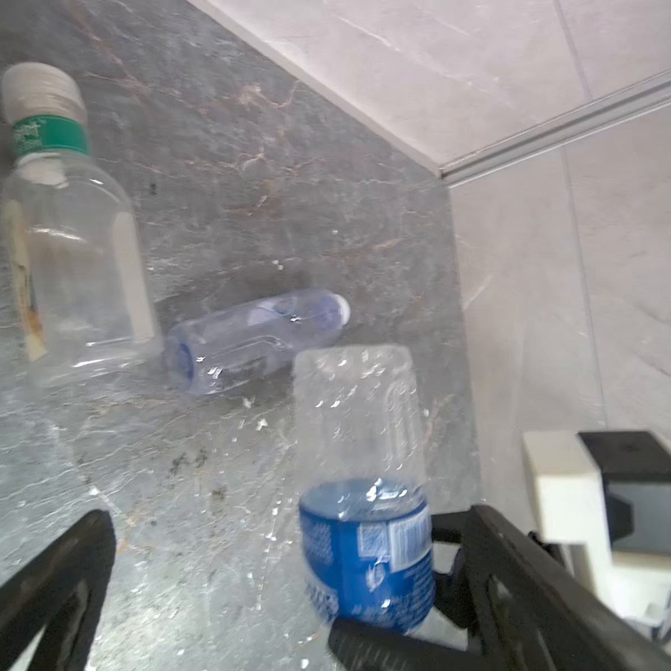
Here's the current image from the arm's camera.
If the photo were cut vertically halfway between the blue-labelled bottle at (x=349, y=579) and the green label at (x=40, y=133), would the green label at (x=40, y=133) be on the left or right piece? Left.
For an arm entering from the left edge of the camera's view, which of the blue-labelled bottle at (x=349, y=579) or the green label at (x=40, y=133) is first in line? The green label.
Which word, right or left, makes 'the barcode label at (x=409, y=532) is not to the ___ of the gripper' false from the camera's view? Right.
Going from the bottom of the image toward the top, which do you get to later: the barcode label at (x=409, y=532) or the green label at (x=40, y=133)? The green label.
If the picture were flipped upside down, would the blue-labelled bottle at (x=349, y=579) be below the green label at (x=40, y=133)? No.
